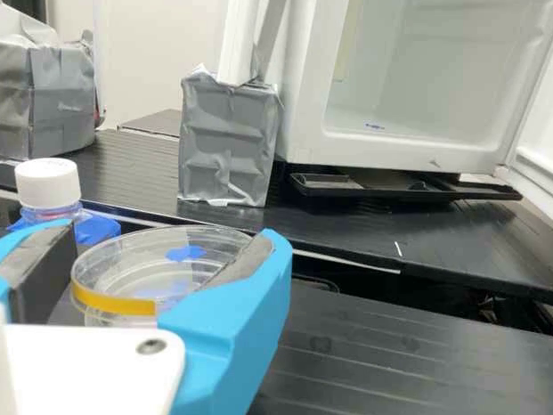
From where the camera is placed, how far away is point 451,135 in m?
0.562

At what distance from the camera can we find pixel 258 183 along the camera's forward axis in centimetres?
38.1

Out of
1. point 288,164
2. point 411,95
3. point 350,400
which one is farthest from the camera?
point 411,95

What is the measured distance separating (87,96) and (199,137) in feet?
0.618

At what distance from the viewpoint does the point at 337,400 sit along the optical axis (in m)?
0.179

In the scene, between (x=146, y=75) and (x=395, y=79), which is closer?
(x=395, y=79)

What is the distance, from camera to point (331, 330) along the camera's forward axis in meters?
0.220

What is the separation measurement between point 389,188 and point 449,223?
7.5 cm

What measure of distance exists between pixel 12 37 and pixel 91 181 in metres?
0.150

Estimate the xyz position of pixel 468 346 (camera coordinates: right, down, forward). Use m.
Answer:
(0.111, 0.080, 0.225)

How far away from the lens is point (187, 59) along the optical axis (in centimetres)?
130.0

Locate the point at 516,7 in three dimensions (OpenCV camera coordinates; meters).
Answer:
(0.303, -0.253, 0.489)

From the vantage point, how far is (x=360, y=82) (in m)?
0.702

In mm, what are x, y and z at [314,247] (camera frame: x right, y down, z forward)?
(33, 34, 330)

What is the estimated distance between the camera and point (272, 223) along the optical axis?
355 millimetres

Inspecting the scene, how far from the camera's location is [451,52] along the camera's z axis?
0.580 m

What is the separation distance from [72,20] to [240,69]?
127.6 centimetres

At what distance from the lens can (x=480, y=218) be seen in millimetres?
453

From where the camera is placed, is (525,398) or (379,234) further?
(379,234)

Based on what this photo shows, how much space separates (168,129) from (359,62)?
1.156 feet

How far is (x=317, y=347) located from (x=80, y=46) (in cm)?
42.2

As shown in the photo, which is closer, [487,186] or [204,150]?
[204,150]

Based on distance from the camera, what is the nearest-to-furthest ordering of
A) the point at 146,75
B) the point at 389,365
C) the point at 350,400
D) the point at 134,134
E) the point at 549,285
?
1. the point at 350,400
2. the point at 389,365
3. the point at 549,285
4. the point at 134,134
5. the point at 146,75
